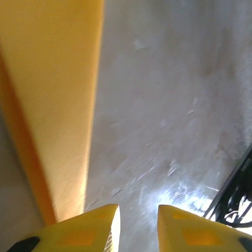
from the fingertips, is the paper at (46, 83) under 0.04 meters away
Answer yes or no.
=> No.
